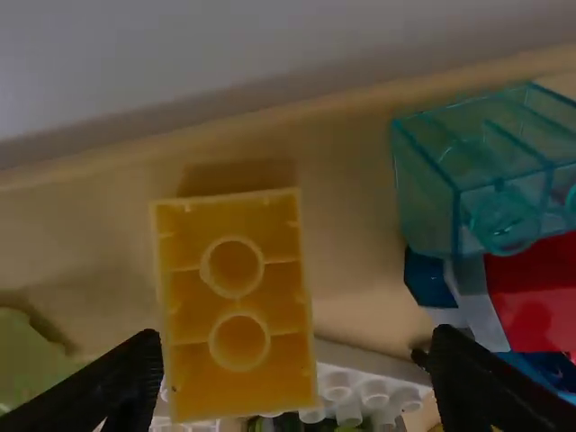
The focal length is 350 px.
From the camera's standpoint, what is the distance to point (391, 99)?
0.074 metres

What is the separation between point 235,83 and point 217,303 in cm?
4.8

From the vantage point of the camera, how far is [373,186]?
8.7 centimetres

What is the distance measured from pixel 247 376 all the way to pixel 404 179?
0.185 ft

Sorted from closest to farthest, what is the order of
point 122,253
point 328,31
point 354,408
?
point 328,31 → point 122,253 → point 354,408

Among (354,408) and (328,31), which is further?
(354,408)

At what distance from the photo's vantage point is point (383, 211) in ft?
0.300

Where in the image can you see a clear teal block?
(432, 193)

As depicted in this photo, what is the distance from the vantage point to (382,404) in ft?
0.427

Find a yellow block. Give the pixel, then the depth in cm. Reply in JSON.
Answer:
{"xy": [236, 306], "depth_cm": 7.8}

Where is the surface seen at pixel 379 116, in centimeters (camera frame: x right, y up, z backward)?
(1.8, 2.3, -7.7)

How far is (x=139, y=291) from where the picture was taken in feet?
0.320

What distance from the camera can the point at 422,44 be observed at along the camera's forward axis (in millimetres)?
72

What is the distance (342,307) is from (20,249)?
0.292 feet

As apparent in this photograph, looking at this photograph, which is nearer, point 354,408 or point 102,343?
point 102,343

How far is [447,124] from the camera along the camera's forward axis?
0.071m

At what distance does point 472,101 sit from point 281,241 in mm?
52

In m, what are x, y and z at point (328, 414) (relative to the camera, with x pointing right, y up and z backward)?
(0.012, -0.072, -0.128)

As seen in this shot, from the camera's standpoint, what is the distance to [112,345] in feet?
0.358
